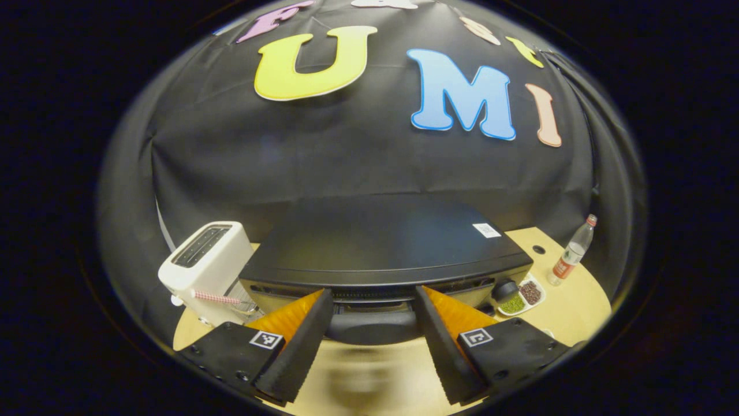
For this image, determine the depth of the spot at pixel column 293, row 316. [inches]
3.8

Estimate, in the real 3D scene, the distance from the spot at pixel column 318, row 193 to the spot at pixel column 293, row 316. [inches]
15.7

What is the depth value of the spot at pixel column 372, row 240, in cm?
22.4

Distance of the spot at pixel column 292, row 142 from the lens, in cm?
39.2

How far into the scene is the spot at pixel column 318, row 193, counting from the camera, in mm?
464

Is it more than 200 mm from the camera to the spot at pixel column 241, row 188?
yes

